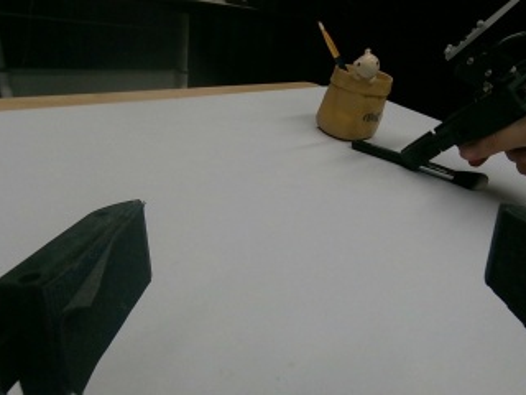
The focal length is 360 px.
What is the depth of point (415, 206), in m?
0.334
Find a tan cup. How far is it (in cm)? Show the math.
Position in the image: (349, 112)
Opposite edges: (341, 139), (361, 79)
Span in the image = √((361 − 341)² + (139 − 79)²) = 63 px
Actual span ≈ 7.2 cm
Depth = focal length × actual span / span in the image = 360 × 7.2 / 63 = 41.1 cm
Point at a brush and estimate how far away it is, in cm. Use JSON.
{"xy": [470, 180], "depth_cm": 38.8}
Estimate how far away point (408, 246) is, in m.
0.275
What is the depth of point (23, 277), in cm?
5.6
